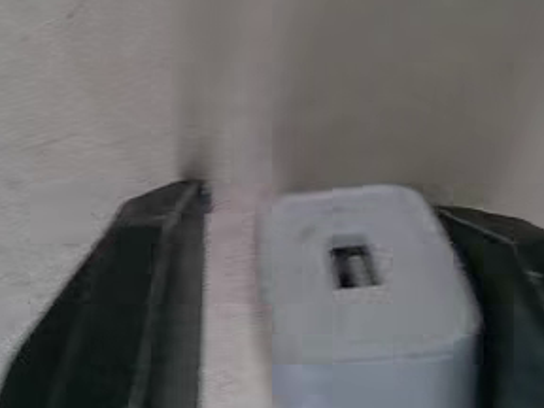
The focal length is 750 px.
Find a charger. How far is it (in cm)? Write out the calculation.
Position in the image: (363, 342)
Endpoints: (274, 394), (477, 375)
Apparent size = √((477 - 274)² + (394 - 375)²) = 204 px
Real size ≈ 2.1 cm
Depth = focal length · real size / apparent size = 750 · 2.1 / 204 = 7.7 cm
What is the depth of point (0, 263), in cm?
11.2
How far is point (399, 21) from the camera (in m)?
0.091
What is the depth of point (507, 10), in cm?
9.0
